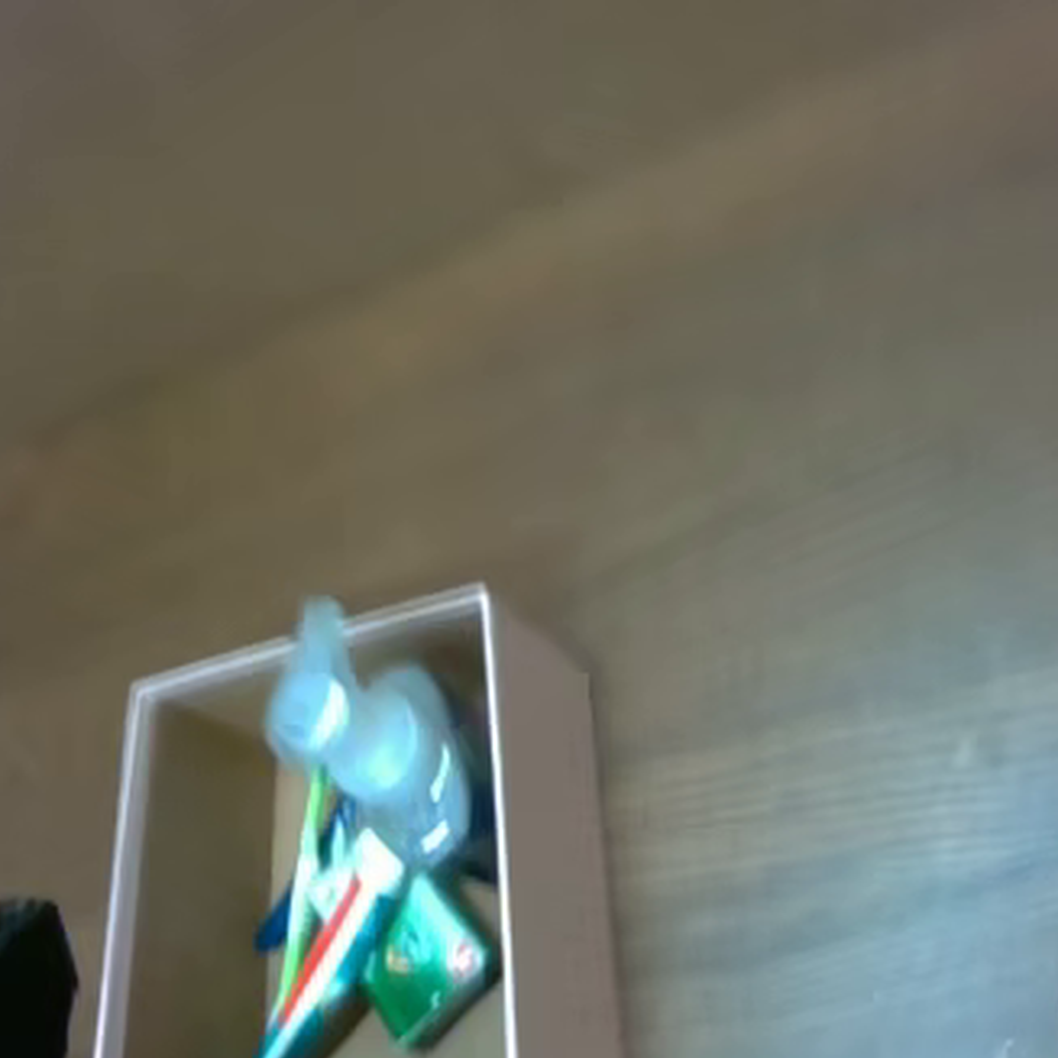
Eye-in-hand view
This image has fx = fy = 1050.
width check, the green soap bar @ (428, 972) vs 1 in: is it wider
Yes.
